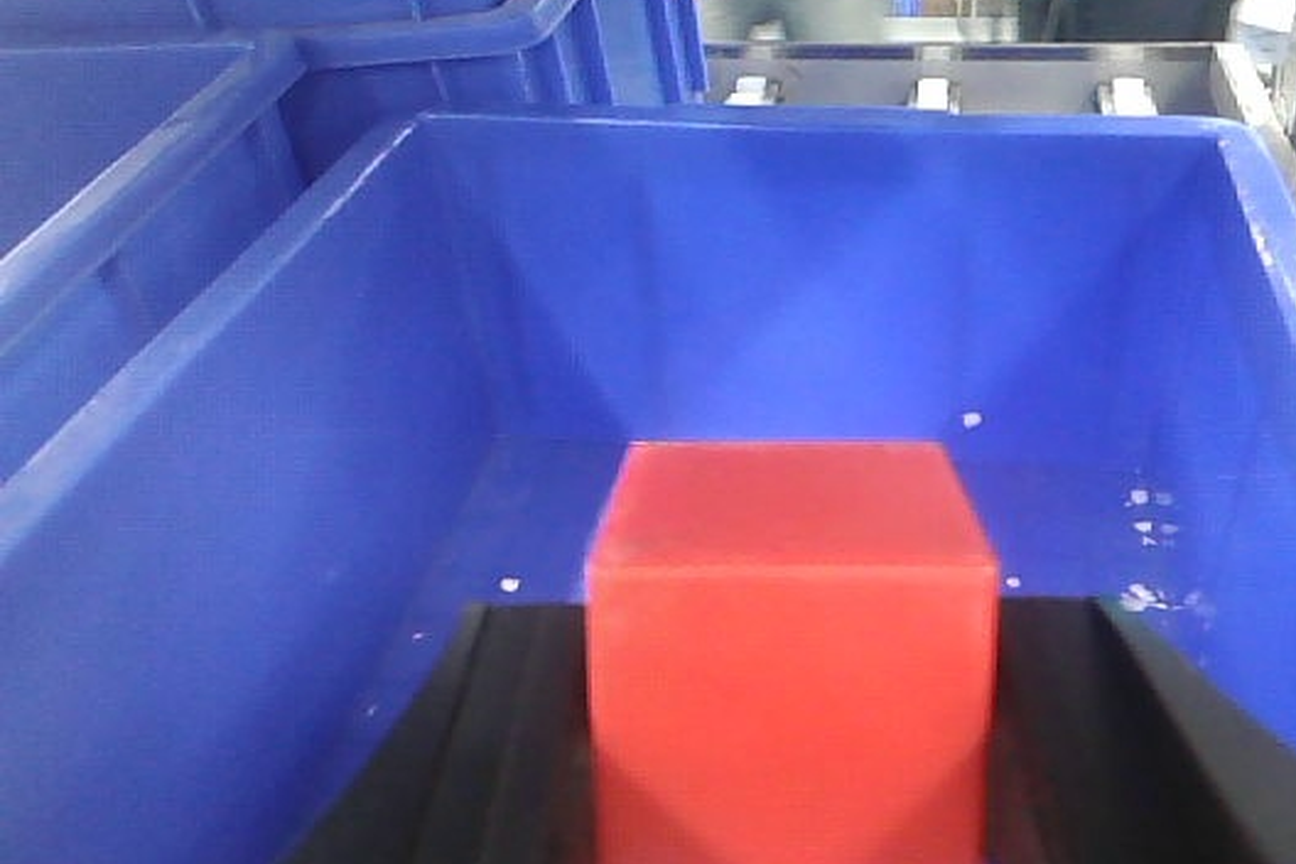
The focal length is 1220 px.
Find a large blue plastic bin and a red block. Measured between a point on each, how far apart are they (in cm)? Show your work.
Large blue plastic bin: pixel (143, 155), depth ≈ 42.6 cm
Red block: pixel (794, 597), depth ≈ 10.2 cm
Difference in the image plane ≈ 24.1 cm
Depth difference = 42.6 − 10.2 = 32.4 cm
Straight-line distance = √(difference in the image plane² + depth difference²) = √(24.1² + 32.4²) = 40.4 cm
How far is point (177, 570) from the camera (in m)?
0.35
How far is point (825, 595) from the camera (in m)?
0.10
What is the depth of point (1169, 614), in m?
0.48
